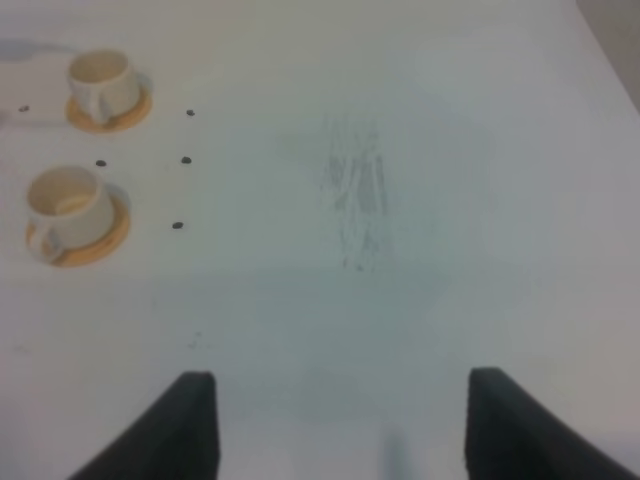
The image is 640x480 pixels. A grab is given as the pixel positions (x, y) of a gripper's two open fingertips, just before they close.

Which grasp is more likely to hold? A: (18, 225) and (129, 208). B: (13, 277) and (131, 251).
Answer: A

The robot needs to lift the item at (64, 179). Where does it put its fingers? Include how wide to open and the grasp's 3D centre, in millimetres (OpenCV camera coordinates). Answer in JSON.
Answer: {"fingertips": [[14, 224], [132, 214]], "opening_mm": 83, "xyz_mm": [-178, -18, 443]}

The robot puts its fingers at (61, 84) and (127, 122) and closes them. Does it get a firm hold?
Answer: Yes

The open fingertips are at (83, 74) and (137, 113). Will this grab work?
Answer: Yes

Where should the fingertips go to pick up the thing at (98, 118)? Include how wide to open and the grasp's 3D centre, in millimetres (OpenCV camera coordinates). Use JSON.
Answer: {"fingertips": [[62, 105], [151, 84]], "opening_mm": 78, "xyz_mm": [-185, -132, 537]}

